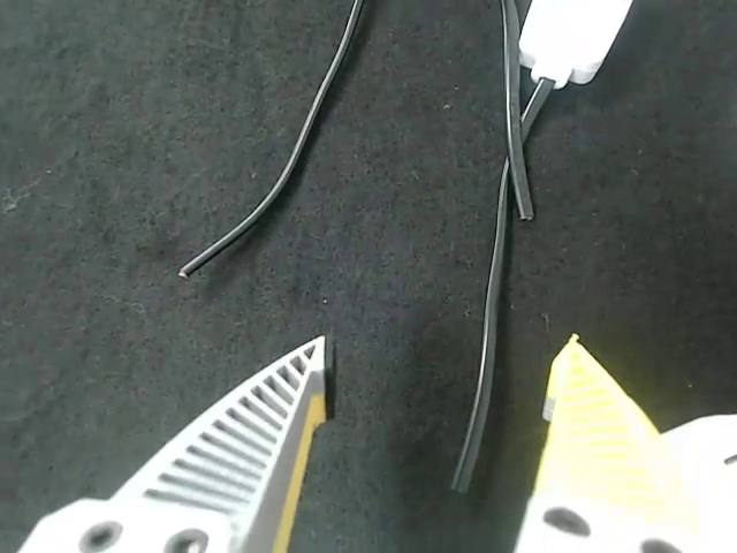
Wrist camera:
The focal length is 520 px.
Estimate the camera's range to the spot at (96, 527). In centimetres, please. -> It's roughly 7.2 centimetres from the lens.
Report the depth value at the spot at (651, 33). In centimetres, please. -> It's 18.7 centimetres away.
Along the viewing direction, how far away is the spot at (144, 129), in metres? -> That's 0.194 metres.
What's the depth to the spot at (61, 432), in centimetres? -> Its depth is about 16.4 centimetres.
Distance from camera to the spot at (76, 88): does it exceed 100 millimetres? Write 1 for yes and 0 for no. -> 1
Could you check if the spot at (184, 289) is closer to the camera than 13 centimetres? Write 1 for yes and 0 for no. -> 0
